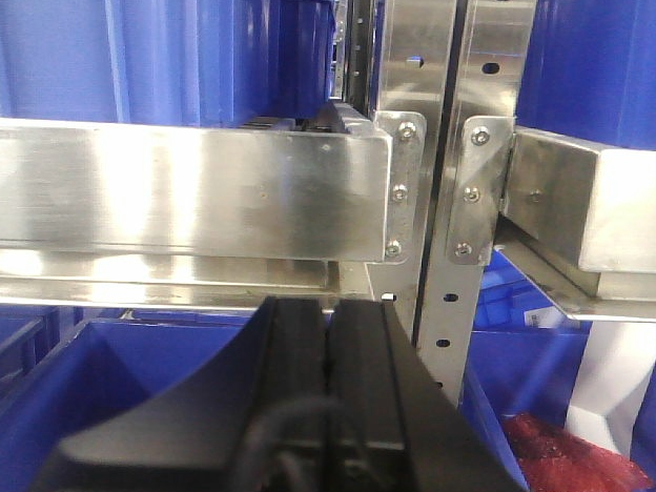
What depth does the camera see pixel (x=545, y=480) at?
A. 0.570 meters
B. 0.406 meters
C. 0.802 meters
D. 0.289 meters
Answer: C. 0.802 meters
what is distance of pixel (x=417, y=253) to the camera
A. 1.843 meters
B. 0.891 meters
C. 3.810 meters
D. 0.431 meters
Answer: D. 0.431 meters
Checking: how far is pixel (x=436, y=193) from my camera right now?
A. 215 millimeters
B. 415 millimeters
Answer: B. 415 millimeters
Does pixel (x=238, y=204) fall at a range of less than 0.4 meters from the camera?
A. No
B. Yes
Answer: B. Yes
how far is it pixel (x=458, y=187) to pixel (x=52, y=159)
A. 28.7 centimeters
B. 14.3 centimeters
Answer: A. 28.7 centimeters
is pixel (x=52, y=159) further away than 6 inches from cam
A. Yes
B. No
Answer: A. Yes
